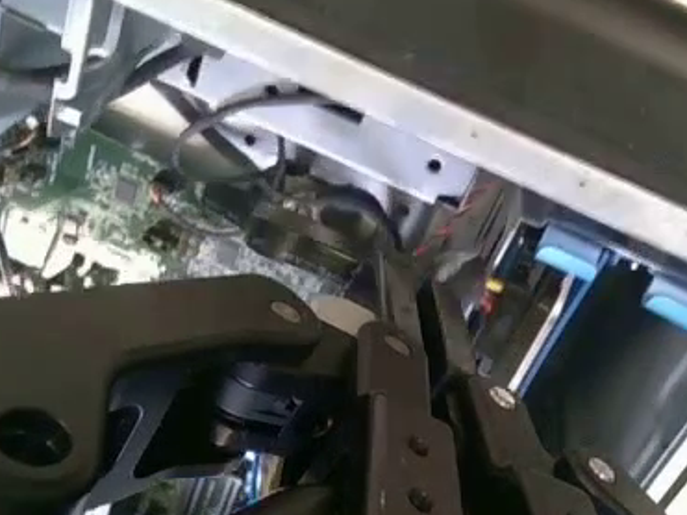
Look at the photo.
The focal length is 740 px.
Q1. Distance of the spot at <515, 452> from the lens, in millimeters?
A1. 110 mm

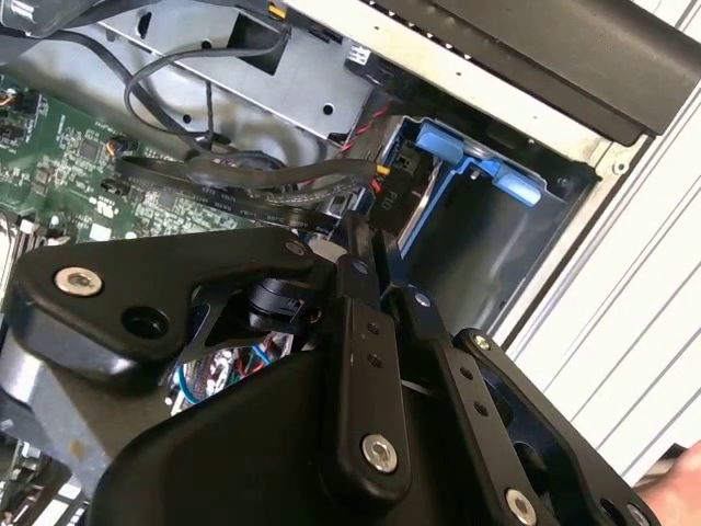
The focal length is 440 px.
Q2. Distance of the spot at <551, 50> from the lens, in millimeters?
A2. 131 mm

